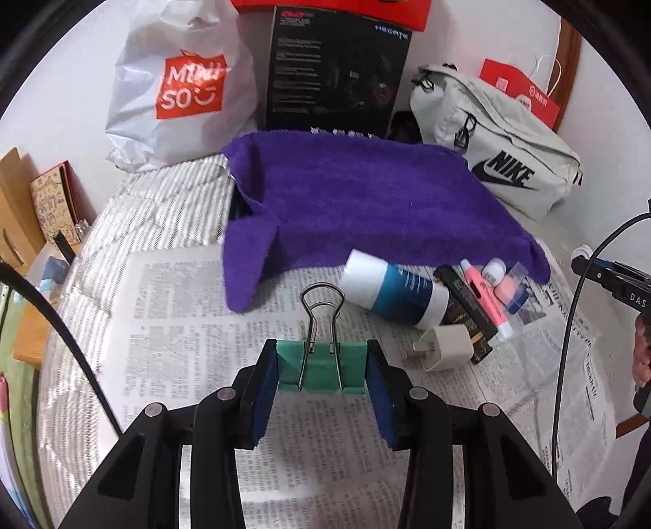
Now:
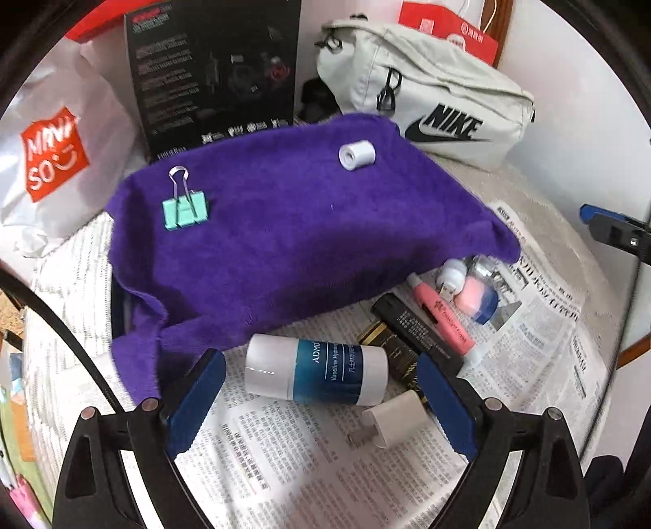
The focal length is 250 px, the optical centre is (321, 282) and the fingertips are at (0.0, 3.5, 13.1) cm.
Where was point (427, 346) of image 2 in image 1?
[472, 307]
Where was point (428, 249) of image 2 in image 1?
[481, 240]
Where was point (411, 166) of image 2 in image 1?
[474, 193]
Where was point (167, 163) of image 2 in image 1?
[282, 135]
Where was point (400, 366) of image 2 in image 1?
[451, 314]
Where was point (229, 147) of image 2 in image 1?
[337, 139]
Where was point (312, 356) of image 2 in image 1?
[397, 272]
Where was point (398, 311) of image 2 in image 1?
[453, 276]
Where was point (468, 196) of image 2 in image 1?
[514, 221]
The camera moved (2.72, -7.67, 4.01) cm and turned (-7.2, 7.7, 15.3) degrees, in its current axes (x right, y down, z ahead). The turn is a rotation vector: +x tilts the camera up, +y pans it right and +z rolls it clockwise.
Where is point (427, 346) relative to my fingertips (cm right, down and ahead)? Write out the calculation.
Match in image 1: (472, 307)
Lens distortion: too large to triangulate
Depth by eye ≈ 15.5 cm
Right of the camera ≈ 7.2 cm
Down from the camera ≈ 4.3 cm
From the fingertips = (right, down, depth) - fingertips = (7.2, 4.3, 15.5) - (0.0, 3.5, 13.1) = (7.2, 0.8, 2.4) cm
Between the fingers? no
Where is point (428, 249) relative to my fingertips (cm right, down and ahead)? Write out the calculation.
Match in image 1: (481, 240)
Lens distortion: too large to triangulate
Depth by eye ≈ 16.9 cm
Right of the camera ≈ 7.8 cm
Down from the camera ≈ -2.4 cm
From the fingertips = (right, down, depth) - fingertips = (7.8, -2.4, 16.9) - (0.0, 3.5, 13.1) = (7.8, -5.9, 3.8) cm
Between the fingers? no
